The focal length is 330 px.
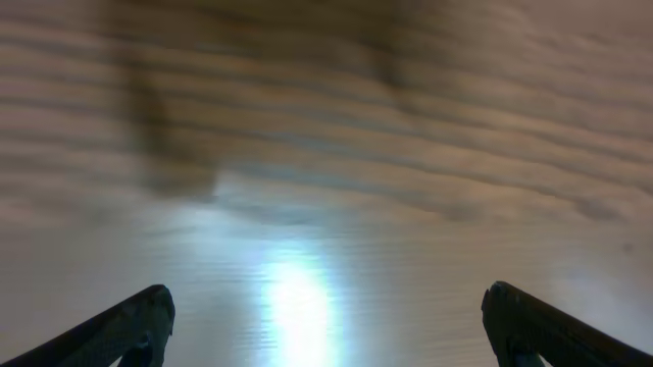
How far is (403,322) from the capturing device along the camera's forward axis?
18.2 cm

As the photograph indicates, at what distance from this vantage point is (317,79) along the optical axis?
136 mm

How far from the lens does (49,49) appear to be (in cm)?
11.6

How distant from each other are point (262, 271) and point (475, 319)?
0.420 ft

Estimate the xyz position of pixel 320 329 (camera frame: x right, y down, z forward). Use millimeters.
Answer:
(-5, 76, 173)

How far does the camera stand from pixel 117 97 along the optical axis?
0.407 ft

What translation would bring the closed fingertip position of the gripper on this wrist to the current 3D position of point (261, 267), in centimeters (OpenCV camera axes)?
(-3.1, 0.5, 6.1)

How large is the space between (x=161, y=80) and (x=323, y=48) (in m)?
0.064

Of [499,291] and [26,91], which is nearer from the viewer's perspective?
[499,291]

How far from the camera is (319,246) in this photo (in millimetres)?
158

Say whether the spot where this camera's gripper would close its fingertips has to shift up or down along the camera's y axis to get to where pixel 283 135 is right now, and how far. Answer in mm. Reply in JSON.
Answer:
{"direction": "up", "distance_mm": 55}

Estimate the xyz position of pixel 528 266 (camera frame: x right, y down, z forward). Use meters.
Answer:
(0.113, 0.047, 0.188)

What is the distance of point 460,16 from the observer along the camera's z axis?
140mm

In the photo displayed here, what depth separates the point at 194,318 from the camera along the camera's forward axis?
0.157 meters

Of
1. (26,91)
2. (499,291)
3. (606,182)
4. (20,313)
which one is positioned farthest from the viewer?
(606,182)

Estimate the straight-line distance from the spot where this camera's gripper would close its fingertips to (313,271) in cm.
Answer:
6.8

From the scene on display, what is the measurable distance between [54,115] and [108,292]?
0.077 meters

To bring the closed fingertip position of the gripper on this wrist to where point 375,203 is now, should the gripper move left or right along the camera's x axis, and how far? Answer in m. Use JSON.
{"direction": "right", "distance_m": 0.023}

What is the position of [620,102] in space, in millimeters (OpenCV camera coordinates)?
(149, -42, 168)

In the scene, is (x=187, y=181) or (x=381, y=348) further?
(x=381, y=348)

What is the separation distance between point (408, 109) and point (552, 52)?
7.4 cm

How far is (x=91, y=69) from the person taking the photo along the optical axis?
0.393 feet

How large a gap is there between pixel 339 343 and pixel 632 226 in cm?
18.5

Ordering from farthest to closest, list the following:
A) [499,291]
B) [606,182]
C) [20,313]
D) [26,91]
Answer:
[606,182] → [20,313] → [26,91] → [499,291]

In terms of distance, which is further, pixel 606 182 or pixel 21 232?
pixel 606 182

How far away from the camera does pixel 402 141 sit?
0.495 feet

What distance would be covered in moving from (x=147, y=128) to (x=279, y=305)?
10.0 cm
